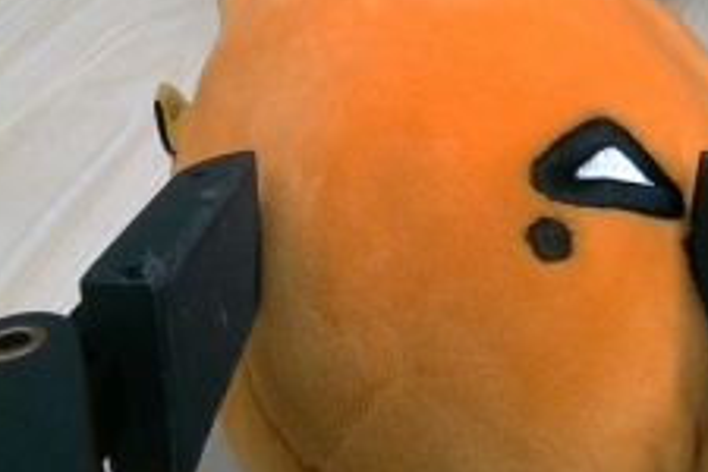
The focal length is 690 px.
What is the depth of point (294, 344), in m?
0.087
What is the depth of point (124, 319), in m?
0.064
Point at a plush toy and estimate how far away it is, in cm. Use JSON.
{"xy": [476, 105], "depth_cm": 8.9}
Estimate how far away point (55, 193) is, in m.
0.206
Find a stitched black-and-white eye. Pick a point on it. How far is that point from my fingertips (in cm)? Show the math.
Where the fingertips would meet: at (473, 196), depth ≈ 11.4 cm
Stitched black-and-white eye: at (593, 171), depth ≈ 8.9 cm
Forward = object depth − fingertip depth = 8.9 − 11.4 = -2.5 cm
Right of the fingertips ≈ 1.4 cm
Down from the fingertips ≈ -0.5 cm
Total distance = √(forward² + right² + down²) = √((-2.5)² + 1.4² + (-0.5)²) = 2.9 cm
